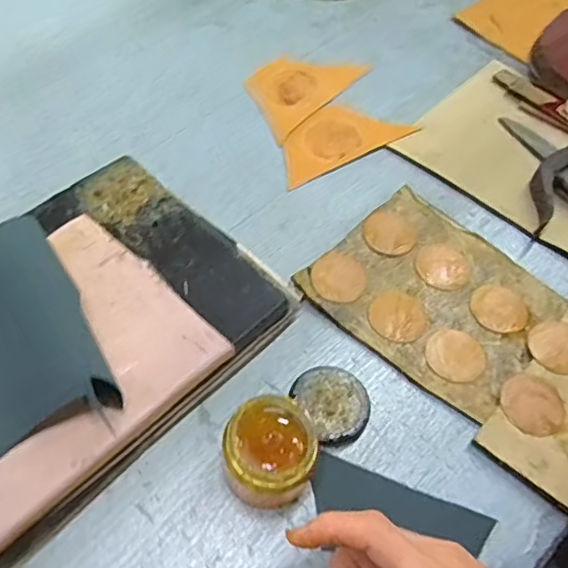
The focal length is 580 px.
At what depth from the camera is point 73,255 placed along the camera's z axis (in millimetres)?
425

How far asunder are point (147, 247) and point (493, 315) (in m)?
0.28

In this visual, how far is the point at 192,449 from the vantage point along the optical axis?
400 mm

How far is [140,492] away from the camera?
1.241 feet

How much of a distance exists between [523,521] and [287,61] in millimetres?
500

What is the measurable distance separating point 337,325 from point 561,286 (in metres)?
0.20

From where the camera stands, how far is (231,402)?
1.373 feet

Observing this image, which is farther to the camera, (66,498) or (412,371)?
(412,371)

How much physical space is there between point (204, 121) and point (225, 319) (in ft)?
0.86

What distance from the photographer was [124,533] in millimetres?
363

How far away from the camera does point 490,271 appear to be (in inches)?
19.67

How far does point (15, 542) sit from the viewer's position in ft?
1.09

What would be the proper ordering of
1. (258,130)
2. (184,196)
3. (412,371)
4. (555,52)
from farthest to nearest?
(555,52) → (258,130) → (184,196) → (412,371)

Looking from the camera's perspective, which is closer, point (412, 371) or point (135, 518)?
point (135, 518)

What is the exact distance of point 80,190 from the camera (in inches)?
18.33

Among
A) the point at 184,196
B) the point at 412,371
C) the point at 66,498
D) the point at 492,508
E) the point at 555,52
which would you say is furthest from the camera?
the point at 555,52

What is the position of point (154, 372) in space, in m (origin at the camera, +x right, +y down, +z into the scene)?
(-0.089, 0.061, 0.385)

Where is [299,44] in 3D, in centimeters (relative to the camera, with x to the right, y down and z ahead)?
(1.5, -26.9, 66.4)

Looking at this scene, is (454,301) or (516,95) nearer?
(454,301)

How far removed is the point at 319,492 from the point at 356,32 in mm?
527

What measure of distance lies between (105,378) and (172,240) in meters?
0.14

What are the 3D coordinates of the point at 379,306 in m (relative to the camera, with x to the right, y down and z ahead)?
(0.075, 0.019, 0.472)

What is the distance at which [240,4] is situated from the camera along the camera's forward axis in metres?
0.69
